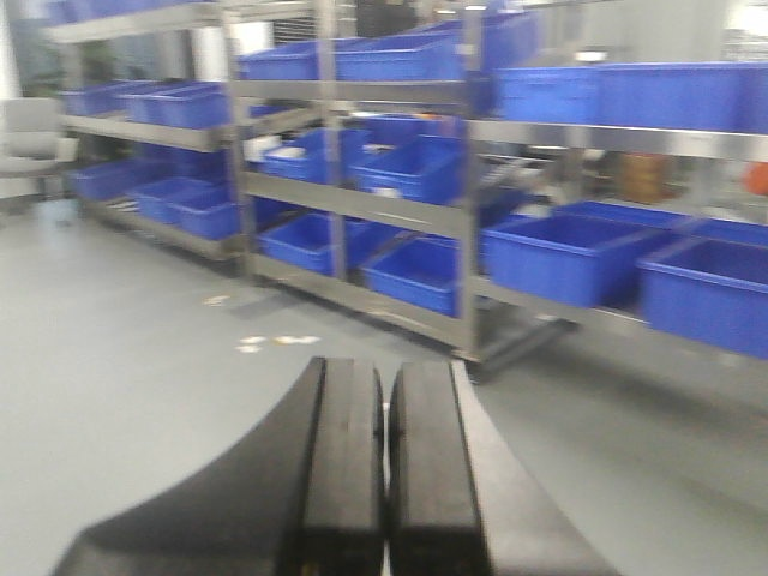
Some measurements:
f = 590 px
From end to end, how long is the deep blue plastic bin @ (534,95), in m? Roughly is fine. Return JSON. -> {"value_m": 0.3}
What's farther from the viewpoint: the long blue plastic bin @ (705,287) or the deep blue plastic bin @ (534,95)? Return JSON. -> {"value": "deep blue plastic bin"}
For a 0.09 m opening, is the deep blue plastic bin @ (534,95) narrow enough? Return JSON. -> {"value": false}
